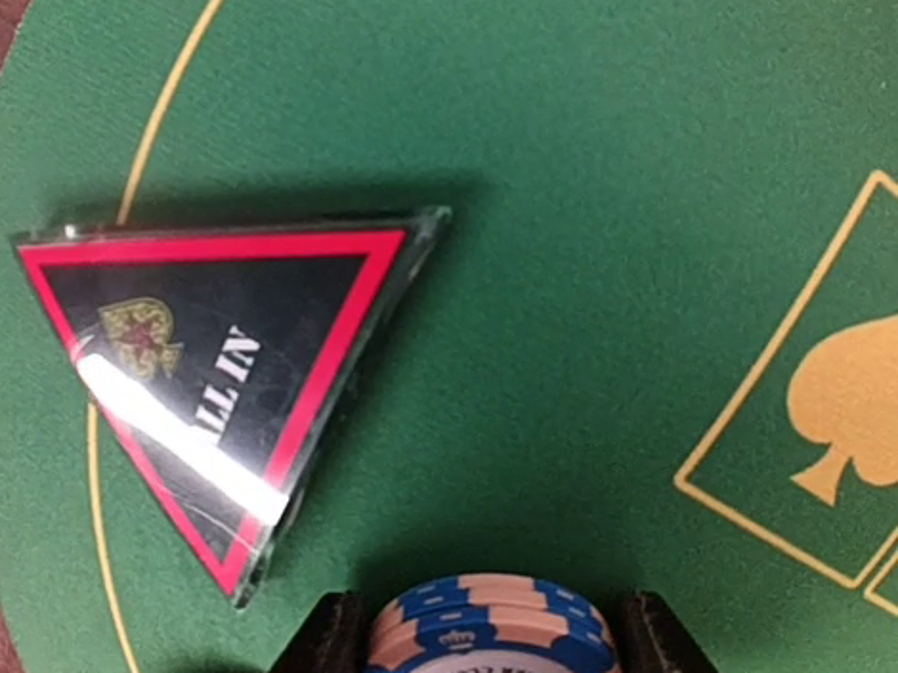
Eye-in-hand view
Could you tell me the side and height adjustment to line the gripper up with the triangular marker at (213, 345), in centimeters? 3.7 centimetres to the left / 4.7 centimetres up
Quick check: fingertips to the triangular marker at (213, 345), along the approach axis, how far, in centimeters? 0.8 centimetres
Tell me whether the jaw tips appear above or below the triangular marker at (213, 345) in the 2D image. below
